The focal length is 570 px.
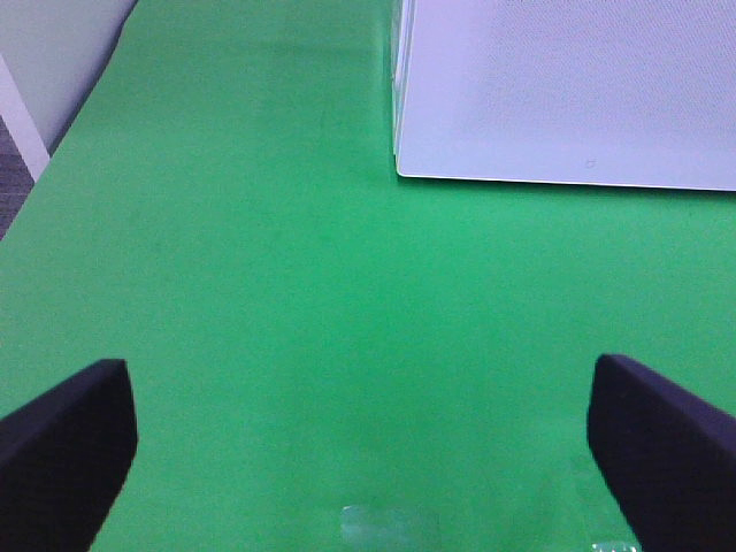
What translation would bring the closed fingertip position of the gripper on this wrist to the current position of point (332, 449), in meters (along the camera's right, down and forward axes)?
(-0.021, 0.097, 0.250)

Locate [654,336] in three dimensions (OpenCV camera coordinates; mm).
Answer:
(215, 64, 426)

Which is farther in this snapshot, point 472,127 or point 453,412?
point 472,127

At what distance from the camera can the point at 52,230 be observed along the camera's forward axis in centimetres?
49.7

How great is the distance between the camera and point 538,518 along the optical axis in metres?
0.344

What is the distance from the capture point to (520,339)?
0.424m

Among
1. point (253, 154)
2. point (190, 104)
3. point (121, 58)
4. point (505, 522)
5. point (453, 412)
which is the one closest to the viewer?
point (505, 522)

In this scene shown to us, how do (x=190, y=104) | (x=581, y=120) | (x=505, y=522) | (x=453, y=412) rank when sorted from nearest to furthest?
(x=505, y=522) < (x=453, y=412) < (x=581, y=120) < (x=190, y=104)

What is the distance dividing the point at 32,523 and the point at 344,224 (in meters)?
0.420

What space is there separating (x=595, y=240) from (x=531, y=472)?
0.704 feet

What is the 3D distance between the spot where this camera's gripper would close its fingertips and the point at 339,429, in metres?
0.273

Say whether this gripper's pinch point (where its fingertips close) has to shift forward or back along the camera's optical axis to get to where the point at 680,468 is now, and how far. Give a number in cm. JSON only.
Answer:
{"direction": "back", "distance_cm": 2.8}

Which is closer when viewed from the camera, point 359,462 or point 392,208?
point 359,462

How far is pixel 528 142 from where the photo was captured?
49.1cm

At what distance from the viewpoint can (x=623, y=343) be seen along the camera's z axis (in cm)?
42.2

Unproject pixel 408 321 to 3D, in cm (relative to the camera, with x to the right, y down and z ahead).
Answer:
(3.3, 5.4, 43.4)

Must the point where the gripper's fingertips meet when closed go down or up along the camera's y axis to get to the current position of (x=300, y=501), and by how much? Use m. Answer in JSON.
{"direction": "down", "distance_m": 0.122}

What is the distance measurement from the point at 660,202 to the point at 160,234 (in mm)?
445

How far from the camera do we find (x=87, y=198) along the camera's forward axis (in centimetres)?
52.2

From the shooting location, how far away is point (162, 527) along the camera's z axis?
0.341 metres

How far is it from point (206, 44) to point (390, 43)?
0.224 meters

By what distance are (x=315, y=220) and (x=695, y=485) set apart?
0.431 meters

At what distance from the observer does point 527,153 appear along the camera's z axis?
0.499 metres

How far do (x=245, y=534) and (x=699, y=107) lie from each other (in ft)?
1.506

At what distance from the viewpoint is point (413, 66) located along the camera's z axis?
43.4cm

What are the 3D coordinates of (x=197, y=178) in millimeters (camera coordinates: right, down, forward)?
(-160, -68, 539)

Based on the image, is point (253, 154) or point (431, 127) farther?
point (253, 154)
